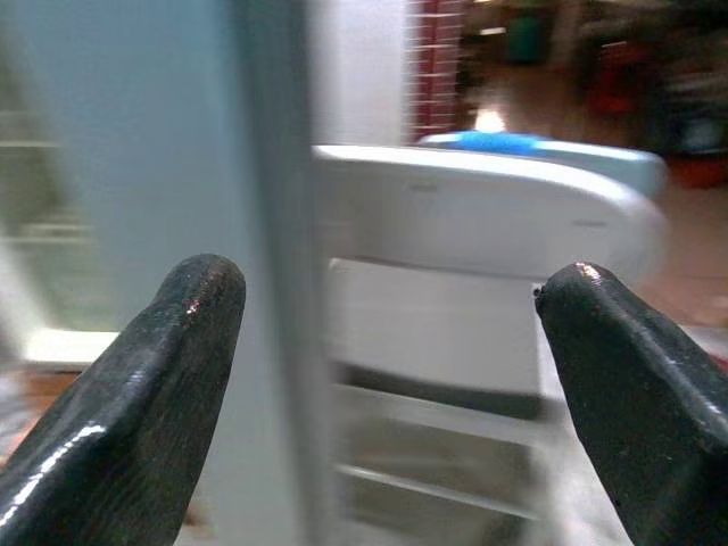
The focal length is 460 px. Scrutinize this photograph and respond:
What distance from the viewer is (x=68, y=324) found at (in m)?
0.958

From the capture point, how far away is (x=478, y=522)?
87.1cm

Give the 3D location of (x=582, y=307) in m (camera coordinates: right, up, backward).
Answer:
(0.041, -0.007, -0.086)

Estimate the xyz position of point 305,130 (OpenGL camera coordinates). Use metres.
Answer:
(-0.030, 0.071, -0.237)

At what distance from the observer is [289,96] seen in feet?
0.739

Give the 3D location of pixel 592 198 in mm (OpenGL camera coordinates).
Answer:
(193, 58, -389)

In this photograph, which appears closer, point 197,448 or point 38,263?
point 197,448

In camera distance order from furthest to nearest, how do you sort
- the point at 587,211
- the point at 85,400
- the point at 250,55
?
the point at 587,211, the point at 250,55, the point at 85,400

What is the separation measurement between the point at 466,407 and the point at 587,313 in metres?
0.551

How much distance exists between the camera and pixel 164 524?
6.7 centimetres

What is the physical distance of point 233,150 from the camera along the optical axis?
0.234 metres

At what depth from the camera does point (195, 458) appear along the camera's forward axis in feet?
0.243

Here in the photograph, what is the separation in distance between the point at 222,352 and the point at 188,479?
0.022 m

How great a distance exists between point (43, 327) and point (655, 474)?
1.141m

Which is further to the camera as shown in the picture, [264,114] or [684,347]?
[264,114]

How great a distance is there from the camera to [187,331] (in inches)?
2.75

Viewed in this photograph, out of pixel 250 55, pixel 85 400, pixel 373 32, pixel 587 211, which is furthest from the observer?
pixel 373 32

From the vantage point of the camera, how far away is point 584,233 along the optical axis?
429mm

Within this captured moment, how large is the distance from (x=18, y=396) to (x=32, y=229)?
1.278ft

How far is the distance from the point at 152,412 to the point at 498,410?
598 mm

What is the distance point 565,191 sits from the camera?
39.0 cm
